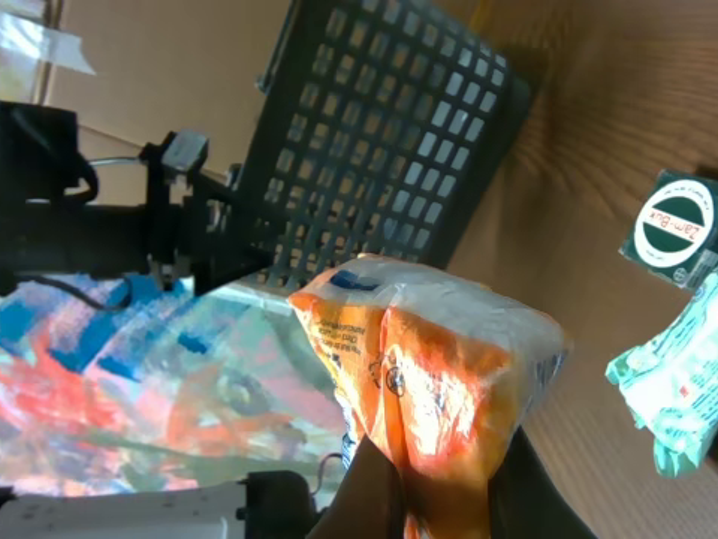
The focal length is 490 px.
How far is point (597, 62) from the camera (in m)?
0.460
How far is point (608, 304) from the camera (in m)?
0.355
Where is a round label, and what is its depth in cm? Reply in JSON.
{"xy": [676, 217], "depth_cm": 29.2}
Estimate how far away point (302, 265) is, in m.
0.574
